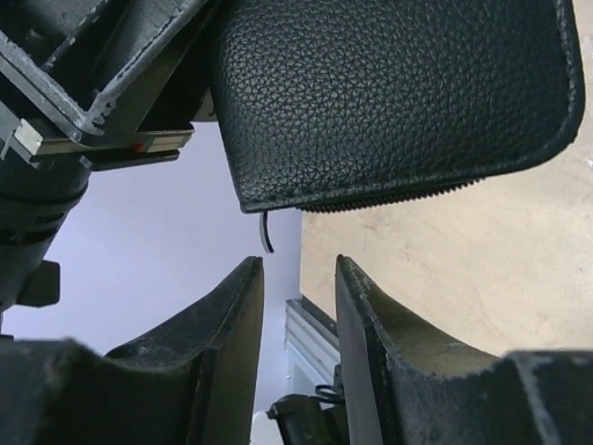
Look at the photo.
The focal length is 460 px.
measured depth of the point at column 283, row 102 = 0.124 m
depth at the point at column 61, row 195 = 0.181 m
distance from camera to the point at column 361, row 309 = 0.098 m
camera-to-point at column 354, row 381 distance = 0.094 m
